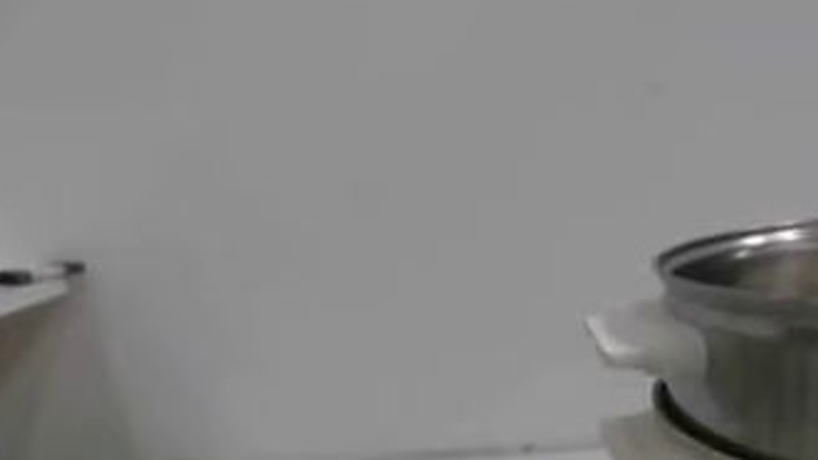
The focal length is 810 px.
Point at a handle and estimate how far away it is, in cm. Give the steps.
Location: (643, 340)
Endpoints: (594, 340), (703, 340)
Size in the image = 703 − 594 = 109 px
True size ≈ 5.1 cm
Distance from the camera = focal length × true size ÷ size in the image = 810 × 5.1 ÷ 109 = 37.9 cm
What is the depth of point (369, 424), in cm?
78.1
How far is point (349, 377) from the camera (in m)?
0.772
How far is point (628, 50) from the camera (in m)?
0.698
